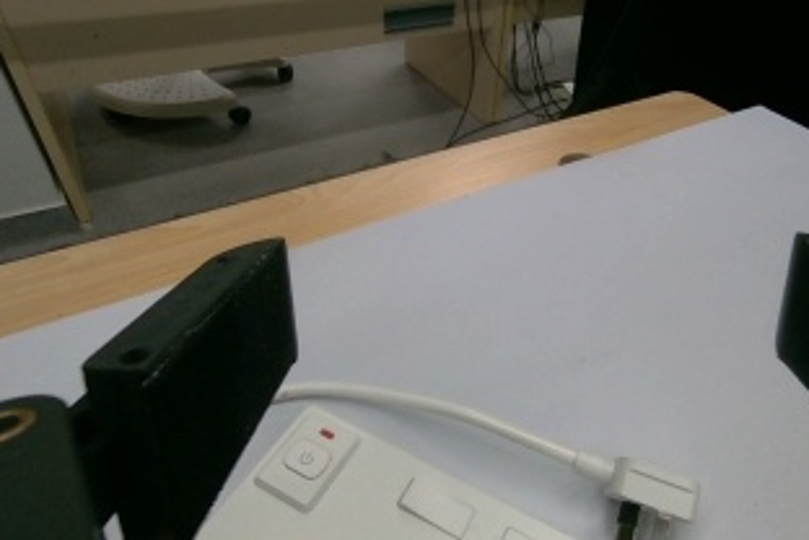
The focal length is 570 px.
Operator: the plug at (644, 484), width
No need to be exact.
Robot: 17 mm.
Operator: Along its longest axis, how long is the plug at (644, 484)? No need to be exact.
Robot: 35 mm.
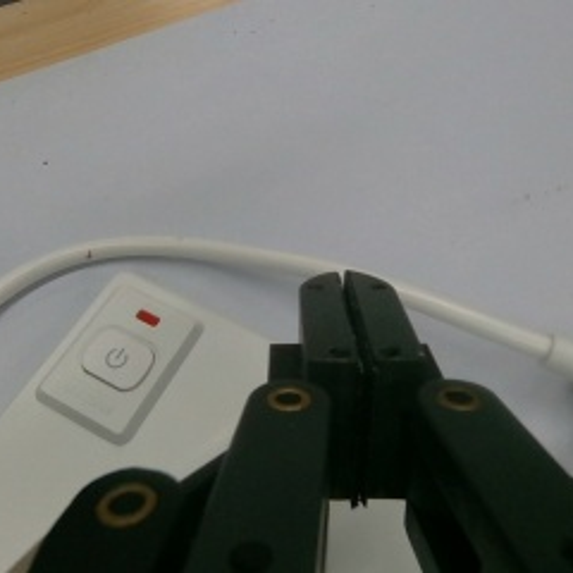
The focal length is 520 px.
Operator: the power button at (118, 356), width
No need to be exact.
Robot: 18 mm.
